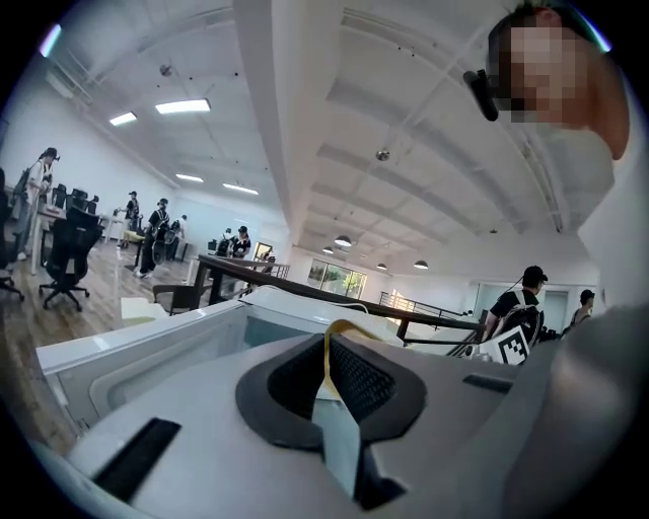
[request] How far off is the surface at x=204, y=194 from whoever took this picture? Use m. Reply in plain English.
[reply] Maybe 4.64 meters.
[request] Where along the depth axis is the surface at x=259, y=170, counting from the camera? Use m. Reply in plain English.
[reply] About 4.29 meters.
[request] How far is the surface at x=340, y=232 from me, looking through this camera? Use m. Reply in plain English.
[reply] Around 6.56 meters.
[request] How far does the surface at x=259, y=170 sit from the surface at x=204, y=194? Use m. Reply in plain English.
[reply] I'd say 2.54 meters.
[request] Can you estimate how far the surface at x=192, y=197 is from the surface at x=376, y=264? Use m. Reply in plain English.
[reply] Close to 8.06 meters.
